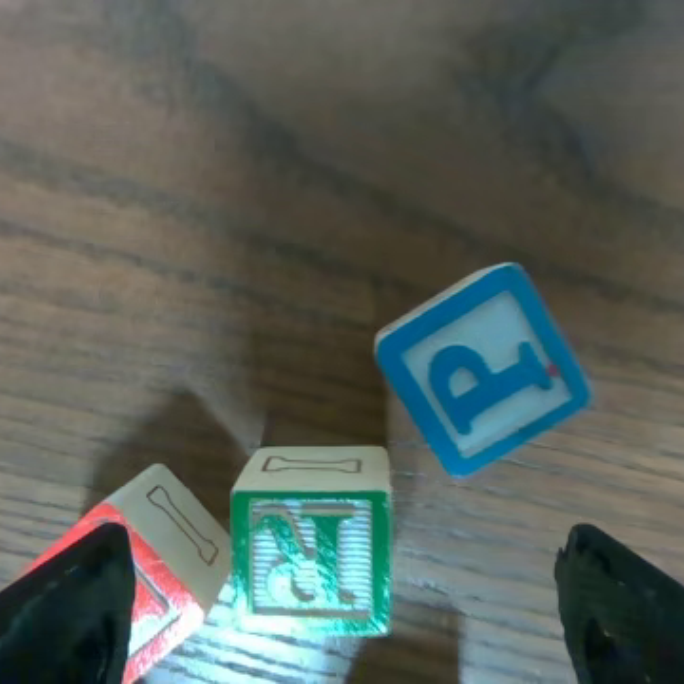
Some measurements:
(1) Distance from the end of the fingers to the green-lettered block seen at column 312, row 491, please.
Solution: roughly 2.0cm
